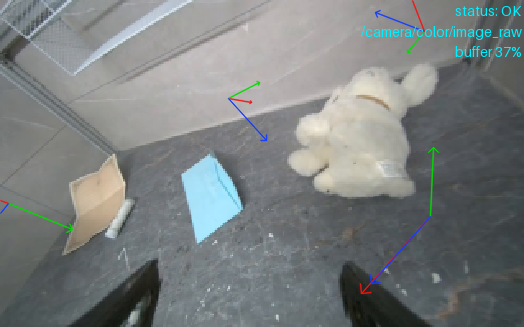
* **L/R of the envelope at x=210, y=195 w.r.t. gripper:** left
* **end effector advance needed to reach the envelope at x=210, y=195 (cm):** 29
